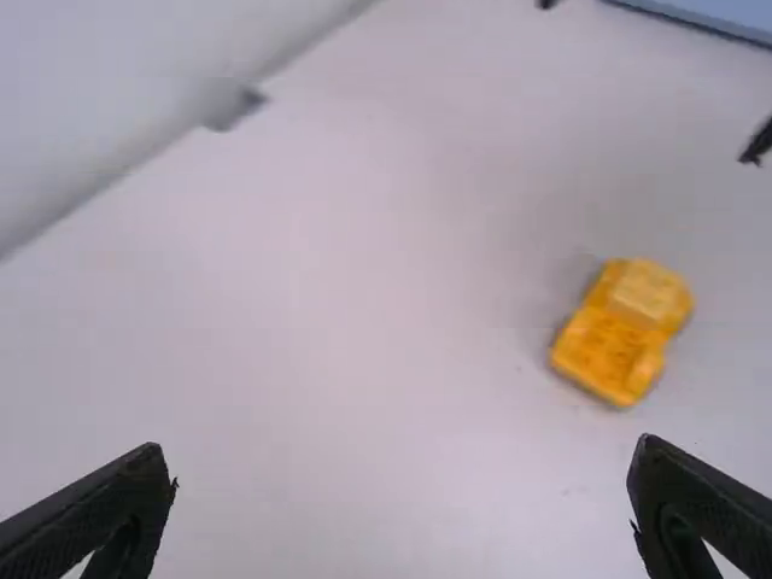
The estimate for the length of the vehicle near (616, 331) is 91 mm.
